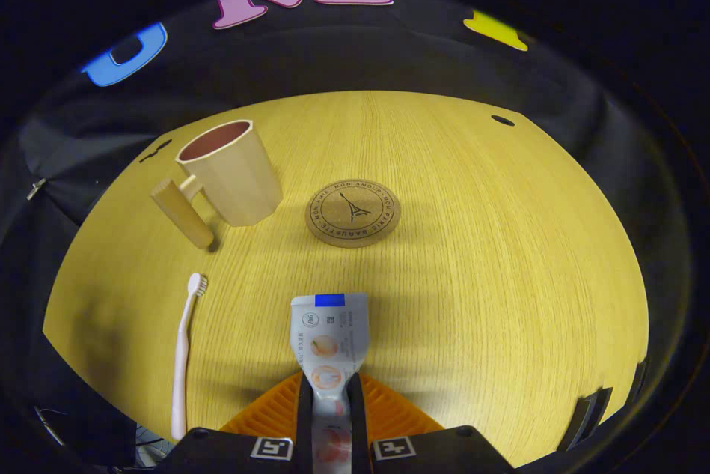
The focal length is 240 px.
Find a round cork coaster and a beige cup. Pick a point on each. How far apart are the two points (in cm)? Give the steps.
Round cork coaster: at (352, 213), depth ≈ 22.9 cm
Beige cup: at (223, 160), depth ≈ 17.2 cm
Gap across the image ≈ 12.3 cm
Depth gap = 22.9 - 17.2 = 5.7 cm
Total distance = √(gap across the image² + depth gap²) = √(12.3² + 5.7²) = 13.6 cm
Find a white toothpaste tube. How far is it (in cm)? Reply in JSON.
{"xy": [329, 316], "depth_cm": 13.6}
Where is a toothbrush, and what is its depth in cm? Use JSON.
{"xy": [196, 282], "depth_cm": 21.4}
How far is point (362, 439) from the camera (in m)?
0.072
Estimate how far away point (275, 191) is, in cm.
24.0
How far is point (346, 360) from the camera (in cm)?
12.5
